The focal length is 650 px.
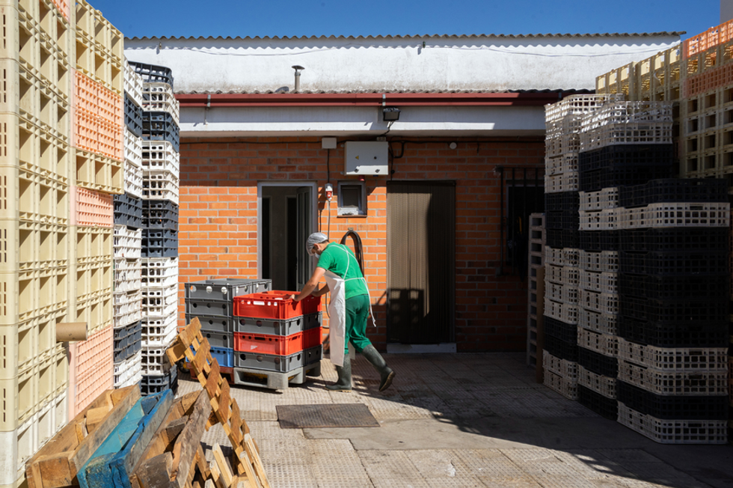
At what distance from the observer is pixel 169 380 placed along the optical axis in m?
6.67

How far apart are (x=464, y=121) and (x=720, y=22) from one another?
3.78 metres

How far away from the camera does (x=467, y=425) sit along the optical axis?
647cm

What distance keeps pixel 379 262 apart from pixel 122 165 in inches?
233

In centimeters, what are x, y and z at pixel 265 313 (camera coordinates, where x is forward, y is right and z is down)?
(762, -120, 83)

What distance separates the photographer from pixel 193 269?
10055 millimetres

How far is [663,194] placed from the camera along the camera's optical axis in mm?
5809

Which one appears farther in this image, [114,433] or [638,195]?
[638,195]

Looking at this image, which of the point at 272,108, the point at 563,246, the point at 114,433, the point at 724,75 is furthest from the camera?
the point at 272,108

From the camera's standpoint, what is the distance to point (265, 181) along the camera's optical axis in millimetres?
10109

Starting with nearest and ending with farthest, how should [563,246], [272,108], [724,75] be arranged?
[724,75] < [563,246] < [272,108]

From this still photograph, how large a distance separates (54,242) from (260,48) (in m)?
8.18

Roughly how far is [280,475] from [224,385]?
2.93 ft

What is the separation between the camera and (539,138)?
33.7ft

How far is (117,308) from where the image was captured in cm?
523

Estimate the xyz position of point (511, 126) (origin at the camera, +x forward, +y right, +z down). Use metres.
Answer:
(9.51, 2.13, -1.74)

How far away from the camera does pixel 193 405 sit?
14.7 ft

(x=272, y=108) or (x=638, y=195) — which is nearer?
(x=638, y=195)

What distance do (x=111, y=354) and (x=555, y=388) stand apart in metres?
5.33

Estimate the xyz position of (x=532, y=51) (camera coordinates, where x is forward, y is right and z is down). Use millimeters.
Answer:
(10891, 2810, -3252)

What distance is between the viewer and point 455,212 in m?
10.3

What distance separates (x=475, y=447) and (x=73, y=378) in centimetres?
352

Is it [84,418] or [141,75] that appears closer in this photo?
[84,418]
